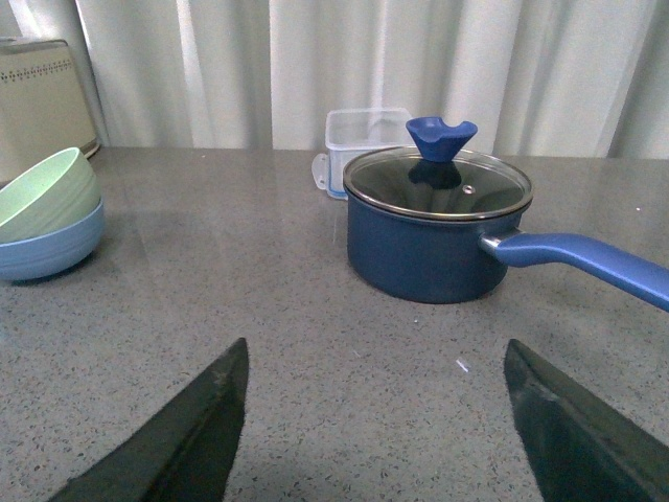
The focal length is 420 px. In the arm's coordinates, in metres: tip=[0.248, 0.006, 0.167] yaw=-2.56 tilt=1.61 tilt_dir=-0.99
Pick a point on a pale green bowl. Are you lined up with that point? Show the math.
Pale green bowl: at (56, 192)
Where the gripper would land if lowered straight down: below the picture
Offset right in the picture: about -0.247 m
Offset up in the picture: about 0.257 m
Picture right, in the arm's axes = (cos(yaw), sin(yaw)) = (cos(-2.56), sin(-2.56)) = (-0.836, -0.549)
Picture up, in the arm's axes = (-sin(yaw), cos(yaw)) = (0.549, -0.836)
Move = offset right * picture right + offset up * picture up = -0.247 * (-0.836, -0.549) + 0.257 * (0.549, -0.836) = (0.348, -0.079) m
New position = tip + move = (0.248, 0.006) + (0.348, -0.079) = (0.596, -0.073) m
Length of the move = sqrt(0.348^2 + (-0.079)^2) = 0.357 m
Lined up (within 0.02 m)? 0.357 >= 0.02, so no
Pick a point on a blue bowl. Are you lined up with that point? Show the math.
Blue bowl: at (45, 255)
Where the gripper would land if lowered straight down: below the picture
Offset right in the picture: about -0.268 m
Offset up in the picture: about 0.244 m
Picture right, in the arm's axes = (cos(yaw), sin(yaw)) = (cos(-2.56), sin(-2.56)) = (-0.836, -0.549)
Picture up, in the arm's axes = (-sin(yaw), cos(yaw)) = (0.549, -0.836)
Move = offset right * picture right + offset up * picture up = -0.268 * (-0.836, -0.549) + 0.244 * (0.549, -0.836) = (0.358, -0.057) m
New position = tip + move = (0.248, 0.006) + (0.358, -0.057) = (0.606, -0.051) m
Length of the move = sqrt(0.358^2 + (-0.057)^2) = 0.363 m
Lined up (within 0.02 m)? 0.363 >= 0.02, so no
